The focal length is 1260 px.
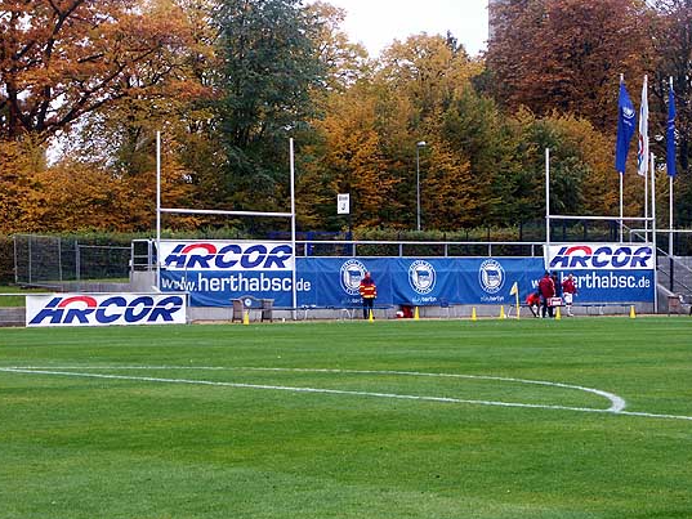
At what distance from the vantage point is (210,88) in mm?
67222

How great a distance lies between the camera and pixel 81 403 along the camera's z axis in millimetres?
14332

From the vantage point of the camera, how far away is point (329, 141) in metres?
72.2

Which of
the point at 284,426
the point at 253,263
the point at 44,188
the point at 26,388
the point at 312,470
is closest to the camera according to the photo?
the point at 312,470

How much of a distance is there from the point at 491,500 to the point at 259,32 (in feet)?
206

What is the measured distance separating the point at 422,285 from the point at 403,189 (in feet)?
82.7

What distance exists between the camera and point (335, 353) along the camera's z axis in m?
22.9

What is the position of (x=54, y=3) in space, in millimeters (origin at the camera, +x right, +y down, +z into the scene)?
(-14240, -12540, 61565)

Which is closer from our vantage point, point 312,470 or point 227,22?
point 312,470

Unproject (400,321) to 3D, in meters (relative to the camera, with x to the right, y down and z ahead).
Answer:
(1.83, 2.09, 42.64)

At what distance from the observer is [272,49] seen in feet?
229

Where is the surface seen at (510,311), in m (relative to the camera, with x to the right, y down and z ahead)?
(6.65, 2.08, 50.91)

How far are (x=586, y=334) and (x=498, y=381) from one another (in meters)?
14.3

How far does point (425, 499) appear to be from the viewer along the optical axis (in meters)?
8.62

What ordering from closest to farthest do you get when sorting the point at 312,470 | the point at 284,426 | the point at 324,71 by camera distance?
the point at 312,470
the point at 284,426
the point at 324,71

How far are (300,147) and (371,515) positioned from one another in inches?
2485

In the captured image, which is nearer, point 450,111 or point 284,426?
point 284,426

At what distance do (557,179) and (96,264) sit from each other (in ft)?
111

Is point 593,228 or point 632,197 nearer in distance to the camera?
point 593,228

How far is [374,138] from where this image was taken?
72252 millimetres

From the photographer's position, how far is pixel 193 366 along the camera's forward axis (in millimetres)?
19699

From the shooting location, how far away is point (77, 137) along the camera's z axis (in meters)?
65.8

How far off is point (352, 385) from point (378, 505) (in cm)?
791
